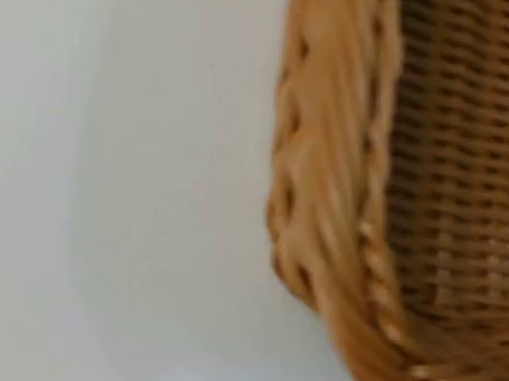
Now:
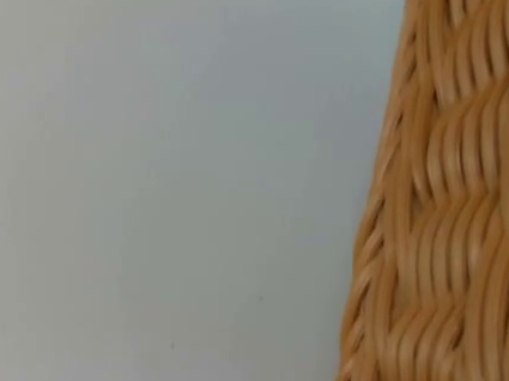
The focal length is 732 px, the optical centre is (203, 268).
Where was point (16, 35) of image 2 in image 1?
out of view
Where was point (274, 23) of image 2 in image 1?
out of view
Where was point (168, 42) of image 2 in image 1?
out of view
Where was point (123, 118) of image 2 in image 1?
out of view
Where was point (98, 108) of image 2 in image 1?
out of view
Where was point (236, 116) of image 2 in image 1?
out of view
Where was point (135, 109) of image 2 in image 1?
out of view
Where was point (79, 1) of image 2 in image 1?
out of view
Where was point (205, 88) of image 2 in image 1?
out of view
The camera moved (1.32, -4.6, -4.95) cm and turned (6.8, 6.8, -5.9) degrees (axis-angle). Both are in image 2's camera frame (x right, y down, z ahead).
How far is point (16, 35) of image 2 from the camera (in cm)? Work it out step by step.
In image 1: out of view, so can't triangulate
Estimated depth ≈ 24.6 cm
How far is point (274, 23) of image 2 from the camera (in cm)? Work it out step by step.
In image 1: out of view, so can't triangulate
Estimated depth ≈ 30.0 cm
